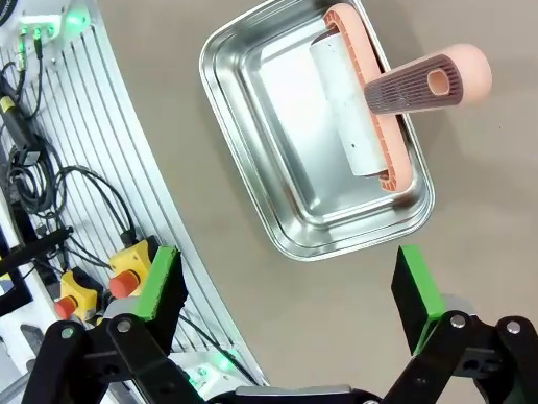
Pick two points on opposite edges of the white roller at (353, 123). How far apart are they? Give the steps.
Actual size ≈ 9.9 cm
Opposite edges: (325, 37), (371, 174)
Size in the image = √((371 − 325)² + (174 − 37)²) = 145 px
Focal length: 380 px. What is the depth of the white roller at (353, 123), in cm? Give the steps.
Distance = focal length × actual size ÷ size in the image = 380 × 9.9 ÷ 145 = 25.9 cm
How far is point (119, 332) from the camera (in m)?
0.084
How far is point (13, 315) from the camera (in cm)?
76.8
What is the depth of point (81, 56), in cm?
54.9
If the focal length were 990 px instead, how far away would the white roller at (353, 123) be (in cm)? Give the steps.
Distance = focal length × actual size ÷ size in the image = 990 × 9.9 ÷ 145 = 67.6 cm
